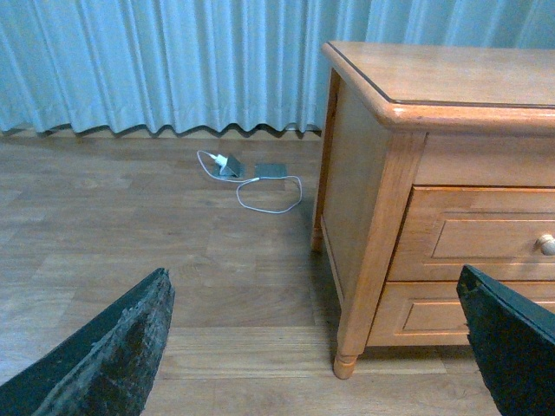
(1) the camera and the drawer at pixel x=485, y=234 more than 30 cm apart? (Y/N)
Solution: Y
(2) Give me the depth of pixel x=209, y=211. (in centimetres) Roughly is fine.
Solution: Pixel x=209, y=211 sits about 110 cm away.
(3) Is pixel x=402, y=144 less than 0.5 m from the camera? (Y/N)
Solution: Y
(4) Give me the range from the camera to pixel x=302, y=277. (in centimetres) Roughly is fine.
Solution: It's about 87 cm away.
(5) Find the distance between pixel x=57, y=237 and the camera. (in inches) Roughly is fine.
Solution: The depth is 38 in.
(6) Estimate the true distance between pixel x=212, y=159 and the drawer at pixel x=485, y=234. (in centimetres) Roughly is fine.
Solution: ~114 cm
